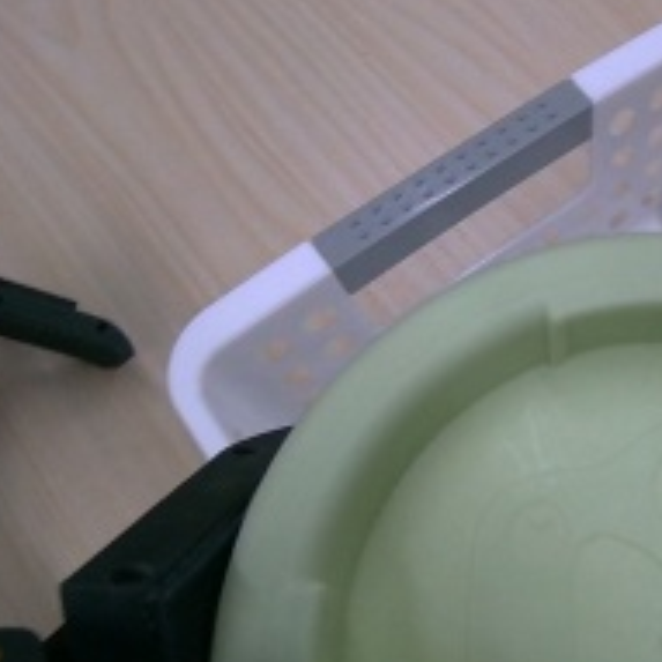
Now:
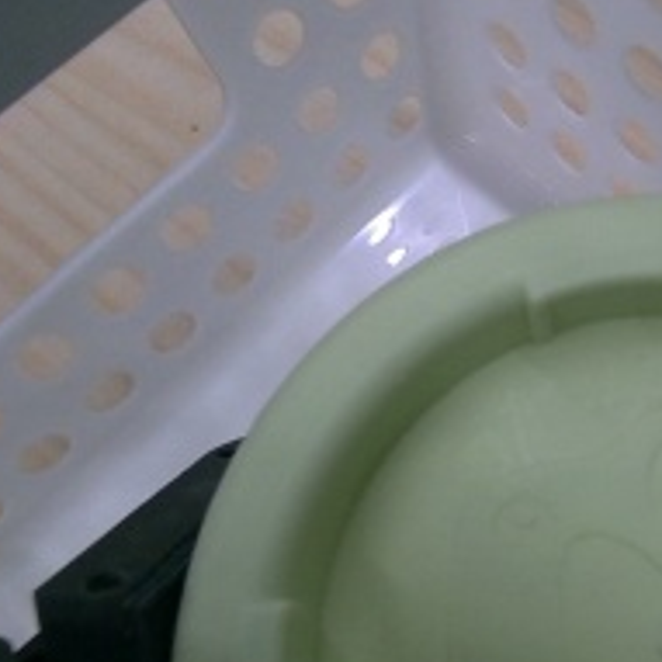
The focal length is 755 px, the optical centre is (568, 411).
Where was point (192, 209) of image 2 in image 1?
[555, 198]
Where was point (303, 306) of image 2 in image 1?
hidden
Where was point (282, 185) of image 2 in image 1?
[591, 192]
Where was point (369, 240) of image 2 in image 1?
hidden
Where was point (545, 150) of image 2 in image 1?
out of view
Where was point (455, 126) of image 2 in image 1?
out of view
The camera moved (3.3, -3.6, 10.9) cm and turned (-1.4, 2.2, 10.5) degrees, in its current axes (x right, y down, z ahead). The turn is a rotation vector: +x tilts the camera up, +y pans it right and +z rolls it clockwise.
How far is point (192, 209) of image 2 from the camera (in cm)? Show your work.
Same point in image 1: (555, 198)
Lens distortion: small
Corrected for the turn = (555, 198) rotated by (1.4, -2.2, -10.5) degrees = (485, 186)
Disparity in x = 485 - 192 = 293 px
Pixels from centre = 485 - 568 = -83 px
Depth = (focal length · move right - pixels from centre · move ahead) / disparity = (755 · 3.3 - (-83) · 10.9) / 293 = (2491.5 - (-904.7)) / 293 = 3396.2 / 293 = 11.6 cm
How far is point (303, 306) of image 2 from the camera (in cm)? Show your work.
Same point in image 1: hidden, so can't triangulate
Depth by eye ≈ 14.3 cm
